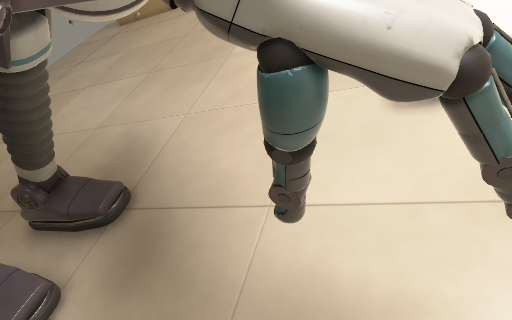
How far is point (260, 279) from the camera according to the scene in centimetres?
45.0

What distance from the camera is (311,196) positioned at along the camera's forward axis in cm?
52.7

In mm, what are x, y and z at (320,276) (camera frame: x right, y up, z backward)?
(74, -134, -424)

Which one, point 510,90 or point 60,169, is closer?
point 510,90

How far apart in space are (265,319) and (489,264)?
237 millimetres

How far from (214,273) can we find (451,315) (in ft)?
0.90

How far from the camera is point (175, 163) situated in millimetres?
725

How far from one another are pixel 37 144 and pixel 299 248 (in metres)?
0.43

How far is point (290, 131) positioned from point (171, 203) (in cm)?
48.5

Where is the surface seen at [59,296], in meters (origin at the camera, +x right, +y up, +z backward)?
(-0.288, -0.200, -0.542)

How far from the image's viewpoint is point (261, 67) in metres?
0.17

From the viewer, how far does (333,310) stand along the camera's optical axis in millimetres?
388

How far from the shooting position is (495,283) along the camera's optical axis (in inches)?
13.90

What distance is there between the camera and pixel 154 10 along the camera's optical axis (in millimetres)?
1906

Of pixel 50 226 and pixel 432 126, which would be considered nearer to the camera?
pixel 432 126

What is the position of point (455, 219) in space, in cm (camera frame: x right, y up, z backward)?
(22.7, -6.8, -42.0)

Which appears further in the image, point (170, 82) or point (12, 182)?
point (170, 82)

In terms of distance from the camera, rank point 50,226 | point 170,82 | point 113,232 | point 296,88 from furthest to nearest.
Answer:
point 170,82 > point 50,226 > point 113,232 > point 296,88

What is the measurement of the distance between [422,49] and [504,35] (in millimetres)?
55

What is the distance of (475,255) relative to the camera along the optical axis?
380mm

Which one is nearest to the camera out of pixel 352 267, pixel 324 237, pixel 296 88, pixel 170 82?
pixel 296 88

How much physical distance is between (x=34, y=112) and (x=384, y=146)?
0.51 metres

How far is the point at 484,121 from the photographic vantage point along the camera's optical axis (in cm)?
15.6
